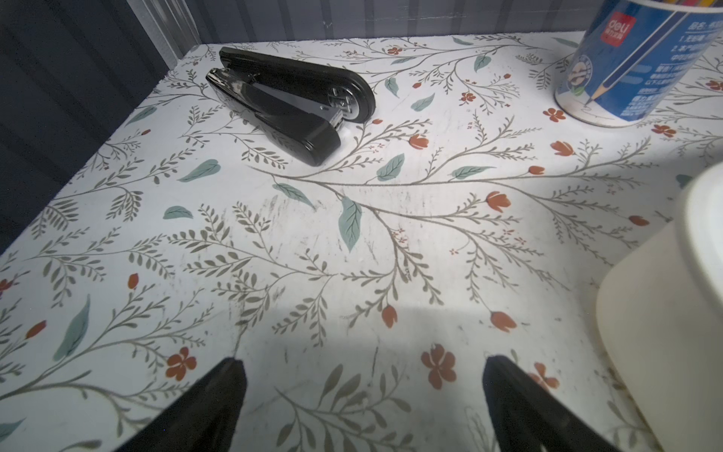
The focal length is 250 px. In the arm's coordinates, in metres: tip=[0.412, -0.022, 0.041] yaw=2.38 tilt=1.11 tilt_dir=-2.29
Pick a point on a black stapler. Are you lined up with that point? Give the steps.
Black stapler: at (297, 98)
Going straight down, the gripper lands at: (366, 379)
Gap right in the image ≈ -0.053 m
Gap up in the image ≈ 0.187 m
Image right, in the arm's axes = (cos(yaw), sin(yaw)) = (cos(2.38), sin(2.38)) = (-0.724, 0.690)
Image up, in the arm's axes = (-sin(yaw), cos(yaw)) = (-0.690, -0.724)
Move = gap right × image right + gap up × image up = -0.053 × (-0.724, 0.690) + 0.187 × (-0.690, -0.724) = (-0.091, -0.172) m
New position = tip + move = (0.412, -0.022) + (-0.091, -0.172) = (0.321, -0.194) m
Length of the move = √((-0.091)² + (-0.172)²) = 0.195 m
Lined up (within 0.02 m)? 0.195 ≥ 0.02, so no
